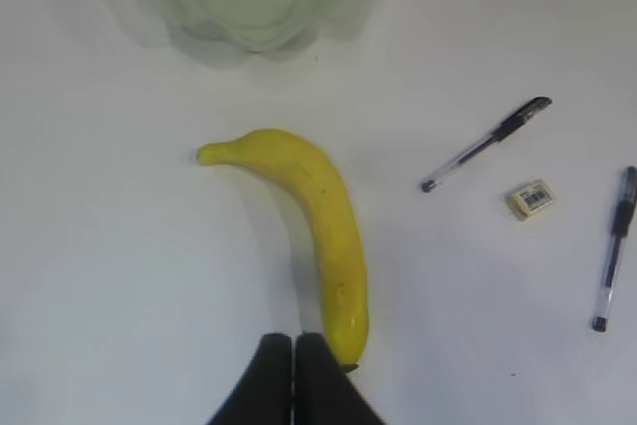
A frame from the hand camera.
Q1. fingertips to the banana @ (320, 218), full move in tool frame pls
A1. Right by 0.022 meters, down by 0.060 meters, forward by 0.265 meters

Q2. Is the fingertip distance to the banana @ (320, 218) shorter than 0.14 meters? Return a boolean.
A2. False

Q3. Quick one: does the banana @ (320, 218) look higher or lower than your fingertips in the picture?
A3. Higher

